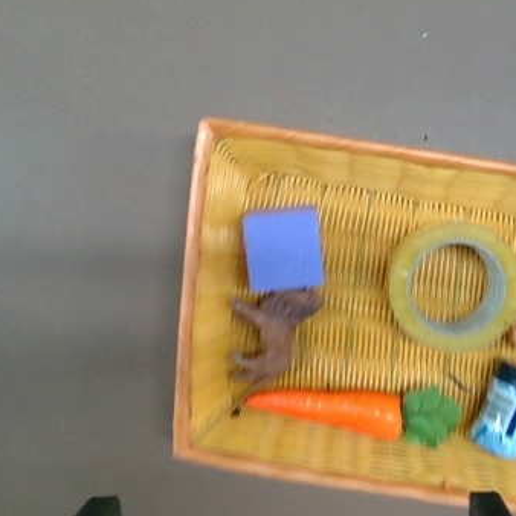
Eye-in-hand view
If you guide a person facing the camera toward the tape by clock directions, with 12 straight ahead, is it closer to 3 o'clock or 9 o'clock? 9 o'clock.
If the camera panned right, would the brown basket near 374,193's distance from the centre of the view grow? No.
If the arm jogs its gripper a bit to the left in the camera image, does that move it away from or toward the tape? Away from.
